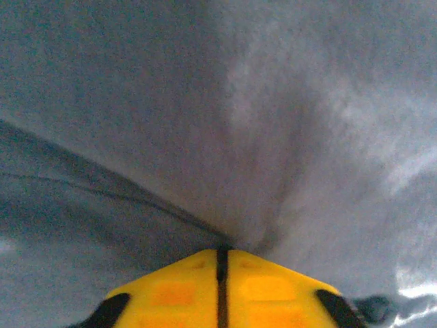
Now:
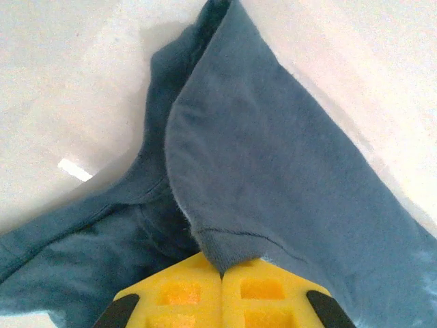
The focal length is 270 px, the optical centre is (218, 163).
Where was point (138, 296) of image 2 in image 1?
on the gripper
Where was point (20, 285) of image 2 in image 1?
out of view
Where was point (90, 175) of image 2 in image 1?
out of view
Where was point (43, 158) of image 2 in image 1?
out of view
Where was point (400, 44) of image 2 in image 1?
out of view
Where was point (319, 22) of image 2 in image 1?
out of view
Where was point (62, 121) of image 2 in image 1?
out of view
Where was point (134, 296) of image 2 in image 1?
on the gripper
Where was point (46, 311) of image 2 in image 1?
out of view
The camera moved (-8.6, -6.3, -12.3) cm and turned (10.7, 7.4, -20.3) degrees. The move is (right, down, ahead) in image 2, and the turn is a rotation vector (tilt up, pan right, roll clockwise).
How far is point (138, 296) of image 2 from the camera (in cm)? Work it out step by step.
Same point in image 1: it moves with the camera, so can't triangulate
Depth by eye ≈ 6.2 cm
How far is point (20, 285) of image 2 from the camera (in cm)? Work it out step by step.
Same point in image 1: out of view, so can't triangulate
Depth by eye ≈ 15.7 cm
